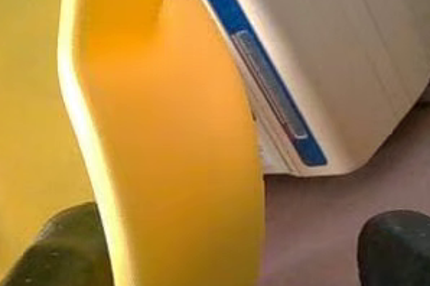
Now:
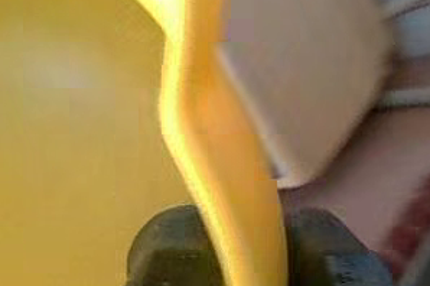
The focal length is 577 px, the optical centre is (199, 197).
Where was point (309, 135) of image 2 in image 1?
[358, 124]
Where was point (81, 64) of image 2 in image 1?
hidden
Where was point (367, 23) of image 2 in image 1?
[423, 15]
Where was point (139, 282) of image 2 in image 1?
on the gripper
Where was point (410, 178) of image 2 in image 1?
out of view
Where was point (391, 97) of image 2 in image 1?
out of view
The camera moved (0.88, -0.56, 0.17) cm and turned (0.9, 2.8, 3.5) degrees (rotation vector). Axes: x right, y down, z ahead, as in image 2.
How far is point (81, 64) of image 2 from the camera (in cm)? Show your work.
Same point in image 1: hidden, so can't triangulate
Estimated depth ≈ 11.0 cm
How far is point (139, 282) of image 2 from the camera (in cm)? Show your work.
Same point in image 1: it moves with the camera, so can't triangulate
Estimated depth ≈ 6.9 cm
